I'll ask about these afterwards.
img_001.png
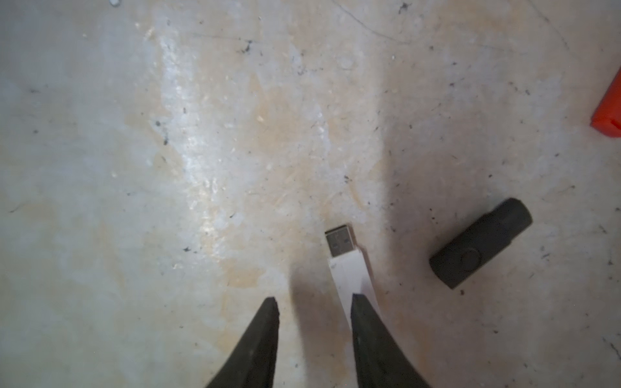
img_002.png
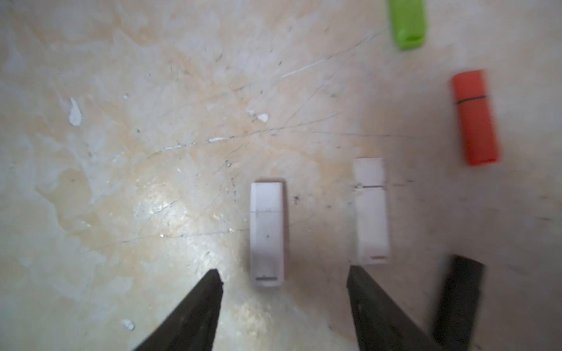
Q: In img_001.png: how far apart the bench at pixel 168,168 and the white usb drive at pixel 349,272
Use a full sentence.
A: The distance from the bench at pixel 168,168 to the white usb drive at pixel 349,272 is 10.0 centimeters.
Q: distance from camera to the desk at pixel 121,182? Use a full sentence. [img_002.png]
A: In camera coordinates, the desk at pixel 121,182 has a depth of 12.3 centimeters.
